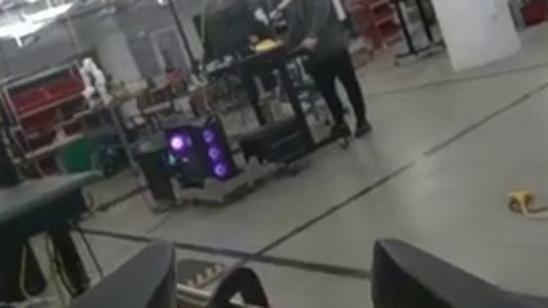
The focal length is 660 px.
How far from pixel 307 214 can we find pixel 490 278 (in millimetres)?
1487

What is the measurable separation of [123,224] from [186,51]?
1584mm

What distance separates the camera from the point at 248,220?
13.420ft

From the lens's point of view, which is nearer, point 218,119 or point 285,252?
point 285,252

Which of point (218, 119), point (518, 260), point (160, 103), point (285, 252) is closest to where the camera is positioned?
point (518, 260)

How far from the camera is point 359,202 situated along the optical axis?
3.815 meters

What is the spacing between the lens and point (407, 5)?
627.3 cm

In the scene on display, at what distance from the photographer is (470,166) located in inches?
149.35

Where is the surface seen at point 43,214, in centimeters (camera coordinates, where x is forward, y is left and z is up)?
(115.4, 42.0, -11.0)

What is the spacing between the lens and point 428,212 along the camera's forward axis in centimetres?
333.5

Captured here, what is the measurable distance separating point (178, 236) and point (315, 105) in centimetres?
167.4

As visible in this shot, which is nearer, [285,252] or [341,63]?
[285,252]

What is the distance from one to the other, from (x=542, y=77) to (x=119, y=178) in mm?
3510

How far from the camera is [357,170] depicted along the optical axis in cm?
441.4

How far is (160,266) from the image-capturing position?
3.65 inches

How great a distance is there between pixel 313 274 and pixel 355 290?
1.100 ft

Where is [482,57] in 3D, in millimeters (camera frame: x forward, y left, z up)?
(5492, -1678, 788)

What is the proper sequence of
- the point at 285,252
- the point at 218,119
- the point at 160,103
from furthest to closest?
the point at 160,103
the point at 218,119
the point at 285,252

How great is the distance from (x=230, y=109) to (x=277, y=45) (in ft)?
2.076

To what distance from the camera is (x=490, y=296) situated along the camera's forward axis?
8.4cm

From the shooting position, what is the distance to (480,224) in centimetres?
297.7

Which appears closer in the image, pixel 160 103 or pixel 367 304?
pixel 367 304

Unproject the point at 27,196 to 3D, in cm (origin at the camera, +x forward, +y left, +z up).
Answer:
(122.9, 48.0, -8.2)
